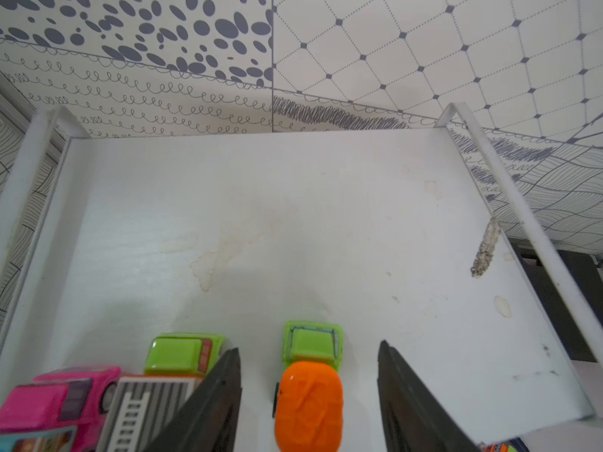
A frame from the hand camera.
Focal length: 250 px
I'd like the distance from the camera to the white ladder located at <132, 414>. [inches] about 3.4 in
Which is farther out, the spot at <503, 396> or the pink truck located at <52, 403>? the spot at <503, 396>
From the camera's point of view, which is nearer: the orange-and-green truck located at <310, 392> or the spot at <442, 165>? the orange-and-green truck located at <310, 392>
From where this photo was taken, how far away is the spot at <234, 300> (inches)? about 5.5 in
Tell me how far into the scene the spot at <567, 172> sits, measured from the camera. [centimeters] about 39.0 cm
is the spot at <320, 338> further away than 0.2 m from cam no
